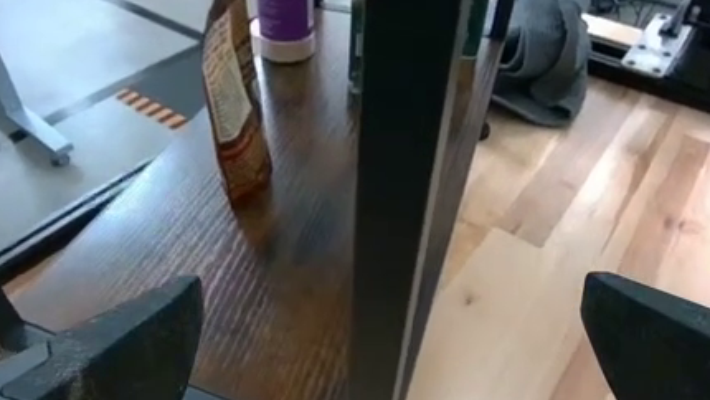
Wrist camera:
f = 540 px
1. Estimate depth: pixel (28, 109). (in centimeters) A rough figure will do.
199 cm
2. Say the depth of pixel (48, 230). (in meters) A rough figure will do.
0.44 m
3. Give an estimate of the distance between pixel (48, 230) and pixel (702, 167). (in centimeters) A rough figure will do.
63 cm
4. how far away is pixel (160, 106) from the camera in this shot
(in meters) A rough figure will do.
2.03 m
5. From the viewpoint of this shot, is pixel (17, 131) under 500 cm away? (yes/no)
yes
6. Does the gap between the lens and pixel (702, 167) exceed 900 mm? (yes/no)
no
